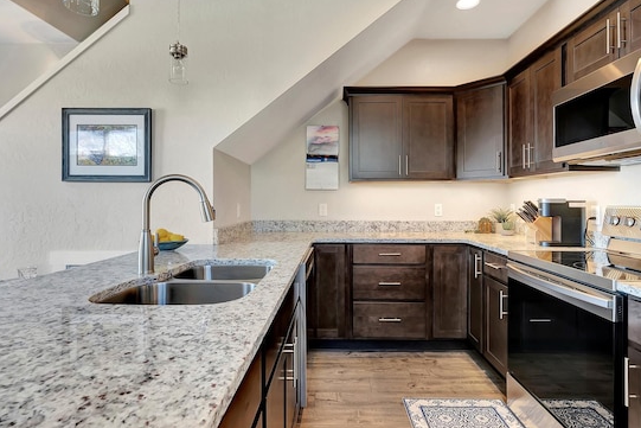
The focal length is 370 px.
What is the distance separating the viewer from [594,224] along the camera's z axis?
2.23 m

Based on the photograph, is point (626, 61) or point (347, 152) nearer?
point (626, 61)

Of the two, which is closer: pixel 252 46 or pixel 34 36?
pixel 252 46

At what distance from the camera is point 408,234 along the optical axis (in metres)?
3.22

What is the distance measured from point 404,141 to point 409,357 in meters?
1.70

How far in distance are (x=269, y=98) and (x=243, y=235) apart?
3.96 ft

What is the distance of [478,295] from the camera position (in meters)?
2.60

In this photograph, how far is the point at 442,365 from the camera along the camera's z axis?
2.61 m

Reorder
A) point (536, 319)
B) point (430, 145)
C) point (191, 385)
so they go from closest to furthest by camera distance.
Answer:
point (191, 385) < point (536, 319) < point (430, 145)

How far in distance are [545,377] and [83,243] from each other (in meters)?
2.76

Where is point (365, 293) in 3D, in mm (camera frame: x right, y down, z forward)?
(350, 611, 2863)

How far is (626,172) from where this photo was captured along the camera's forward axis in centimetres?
200

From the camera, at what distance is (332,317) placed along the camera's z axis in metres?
2.87

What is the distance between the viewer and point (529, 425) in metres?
1.85

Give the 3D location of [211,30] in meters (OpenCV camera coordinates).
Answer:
(-0.72, -1.21, 2.40)

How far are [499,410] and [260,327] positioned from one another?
6.05 feet

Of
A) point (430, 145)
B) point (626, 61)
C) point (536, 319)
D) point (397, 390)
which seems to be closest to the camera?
point (626, 61)

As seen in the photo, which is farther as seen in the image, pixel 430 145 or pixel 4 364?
pixel 430 145

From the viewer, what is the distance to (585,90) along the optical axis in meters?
1.74

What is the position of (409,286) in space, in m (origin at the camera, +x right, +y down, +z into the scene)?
(0.68, 0.55, 2.83)

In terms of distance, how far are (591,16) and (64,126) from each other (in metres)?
3.12

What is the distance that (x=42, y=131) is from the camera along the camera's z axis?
242cm

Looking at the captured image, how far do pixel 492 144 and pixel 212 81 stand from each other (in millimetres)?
2127
